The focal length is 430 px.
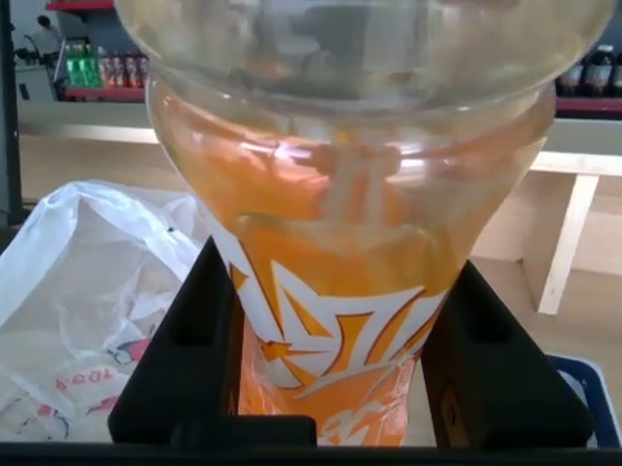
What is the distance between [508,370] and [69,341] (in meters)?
0.448

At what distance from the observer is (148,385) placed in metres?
0.070

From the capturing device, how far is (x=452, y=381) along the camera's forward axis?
8.1 centimetres

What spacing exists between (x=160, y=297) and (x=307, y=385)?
41.3 centimetres

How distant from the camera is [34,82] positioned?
3.344 metres

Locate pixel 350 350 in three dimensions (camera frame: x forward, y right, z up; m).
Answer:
(0.084, 0.008, -0.023)

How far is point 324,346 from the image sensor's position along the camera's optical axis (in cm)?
8.4

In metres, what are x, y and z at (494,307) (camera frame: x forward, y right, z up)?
(0.087, 0.037, -0.015)

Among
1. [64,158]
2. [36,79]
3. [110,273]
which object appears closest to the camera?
[110,273]

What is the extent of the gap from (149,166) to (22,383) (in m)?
0.356

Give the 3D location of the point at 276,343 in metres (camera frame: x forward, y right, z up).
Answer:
(0.087, -0.007, -0.023)

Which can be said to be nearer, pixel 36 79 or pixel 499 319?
pixel 499 319

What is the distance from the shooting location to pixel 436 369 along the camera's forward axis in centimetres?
9.2

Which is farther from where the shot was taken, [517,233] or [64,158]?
[64,158]

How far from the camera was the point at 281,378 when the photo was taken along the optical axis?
95 mm

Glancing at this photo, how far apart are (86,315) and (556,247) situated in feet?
1.582

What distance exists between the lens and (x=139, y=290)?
1.576ft

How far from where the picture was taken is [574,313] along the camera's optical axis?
0.450 meters

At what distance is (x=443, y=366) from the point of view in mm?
86

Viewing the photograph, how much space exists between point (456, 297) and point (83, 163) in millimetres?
686

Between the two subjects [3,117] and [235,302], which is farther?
[3,117]

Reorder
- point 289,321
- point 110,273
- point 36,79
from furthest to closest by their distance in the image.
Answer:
1. point 36,79
2. point 110,273
3. point 289,321

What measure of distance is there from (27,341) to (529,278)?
1.735 ft
